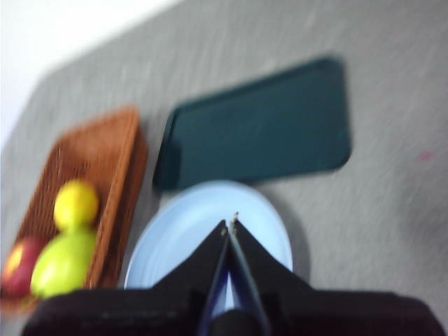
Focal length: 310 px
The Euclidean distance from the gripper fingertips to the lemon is 38.4 centimeters.
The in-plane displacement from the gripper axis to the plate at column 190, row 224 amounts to 4.8 centimeters left and 12.9 centimeters down.
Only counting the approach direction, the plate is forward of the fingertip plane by 22.4 centimeters.
